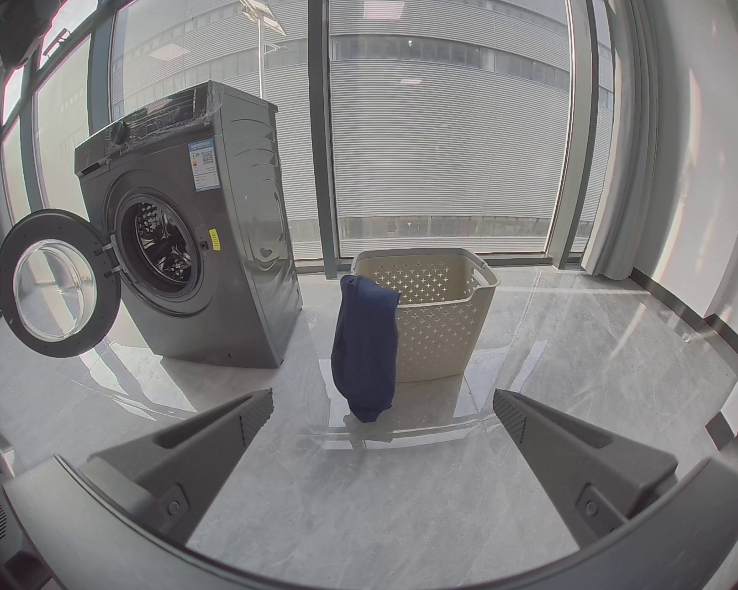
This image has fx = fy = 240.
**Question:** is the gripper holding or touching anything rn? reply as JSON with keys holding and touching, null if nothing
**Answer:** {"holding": null, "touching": null}

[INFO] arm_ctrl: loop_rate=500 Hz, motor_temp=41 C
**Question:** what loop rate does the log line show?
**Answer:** The log line shows a loop rate of 500 Hz.

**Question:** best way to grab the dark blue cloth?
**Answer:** Pinch a fold of the fabric between the jaws and lift it slowly so it doesn't drag anything along with it.

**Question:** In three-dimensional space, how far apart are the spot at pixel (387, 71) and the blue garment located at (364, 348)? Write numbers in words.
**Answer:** One hundred twenty-three centimetres

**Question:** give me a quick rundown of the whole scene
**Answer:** A dark grey front-loading washing machine with its door open stands on a shiny grey tiled floor by large windows. To its right is a cream perforated basket with a dark blue cloth draped over its side. A pale curtain hangs on the right, and two dark gripper jaws are in the foreground.

